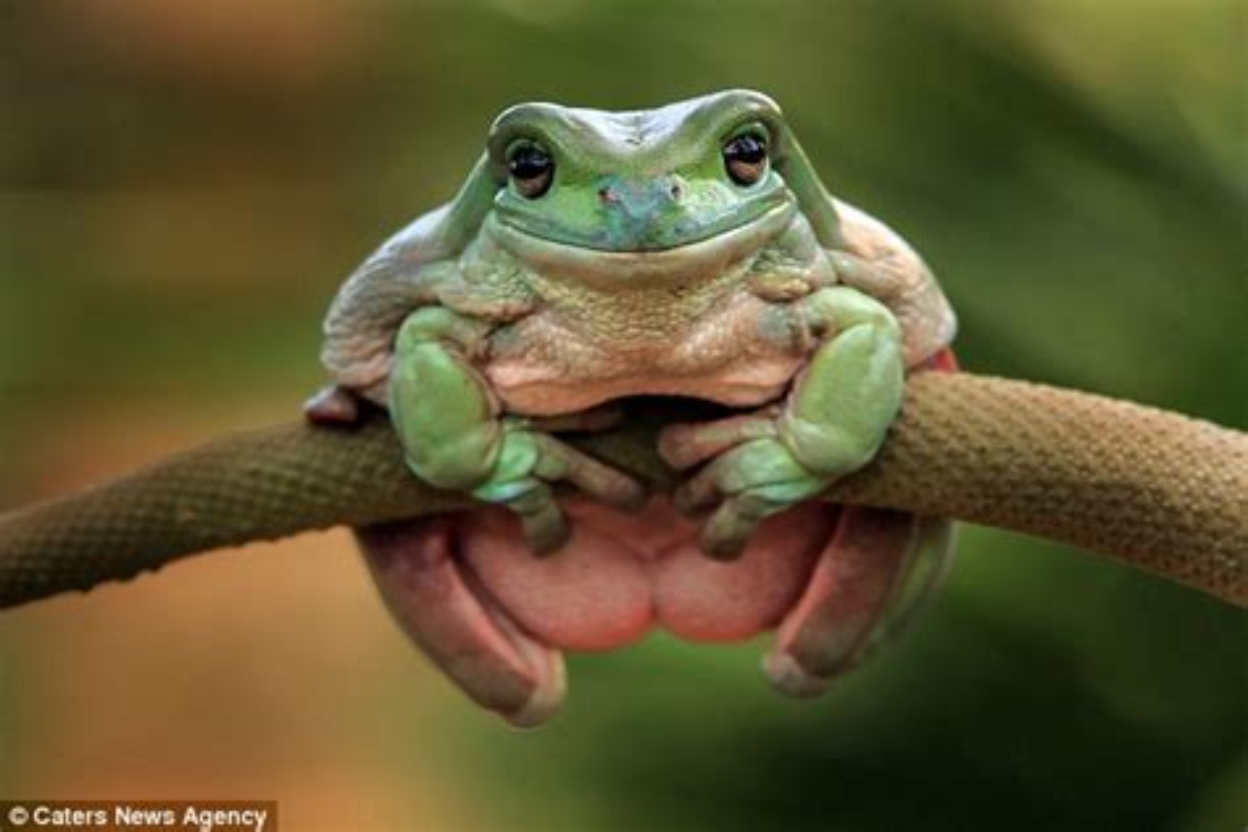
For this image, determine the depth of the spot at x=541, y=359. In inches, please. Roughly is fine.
12

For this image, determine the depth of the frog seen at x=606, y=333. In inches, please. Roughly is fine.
11

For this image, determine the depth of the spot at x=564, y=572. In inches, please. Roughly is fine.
13

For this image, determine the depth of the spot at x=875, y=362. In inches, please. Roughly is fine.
12

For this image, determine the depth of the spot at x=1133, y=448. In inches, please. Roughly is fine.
12

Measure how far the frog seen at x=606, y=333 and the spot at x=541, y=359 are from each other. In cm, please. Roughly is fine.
1

